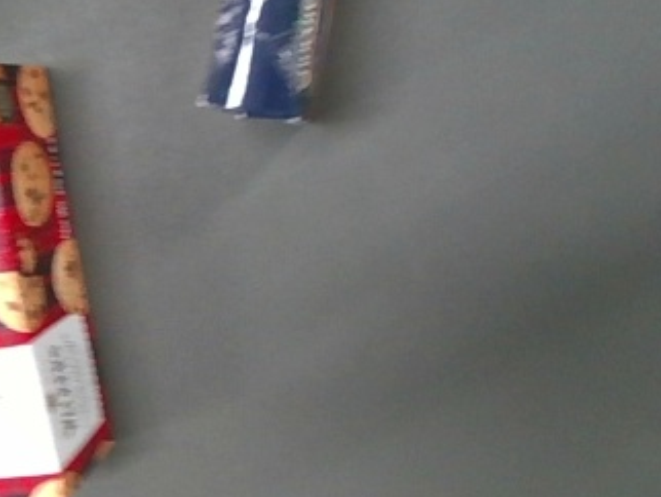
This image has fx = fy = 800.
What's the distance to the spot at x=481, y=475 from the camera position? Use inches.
19.7 in.
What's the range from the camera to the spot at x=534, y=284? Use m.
0.480 m.
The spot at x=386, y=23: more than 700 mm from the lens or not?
No.
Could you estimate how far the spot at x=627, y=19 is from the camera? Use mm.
455 mm.
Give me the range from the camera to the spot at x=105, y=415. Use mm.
498 mm.
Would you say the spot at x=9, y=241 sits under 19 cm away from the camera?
No.
